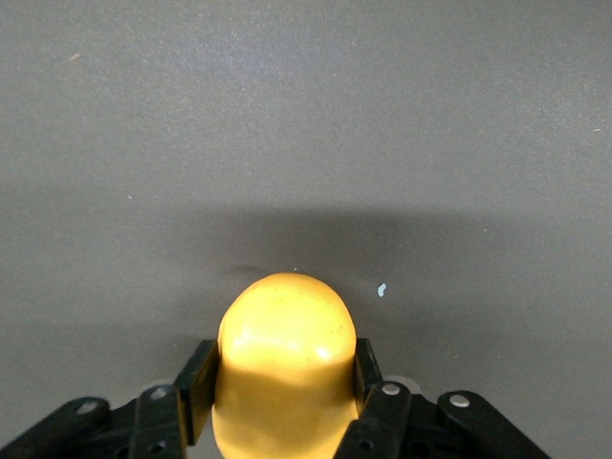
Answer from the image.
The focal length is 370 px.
| camera range to the point at (392,426) | 9.1 centimetres |
| camera range to the point at (17,410) | 18.7 centimetres |
| camera range to the point at (293,278) | 15.6 centimetres |
| camera range to the point at (421,391) | 19.5 centimetres |
| camera range to the point at (173,91) | 16.1 centimetres |
| camera range to the point at (598,391) | 20.1 centimetres |
| the point at (193,367) distance from viewpoint | 13.4 centimetres |
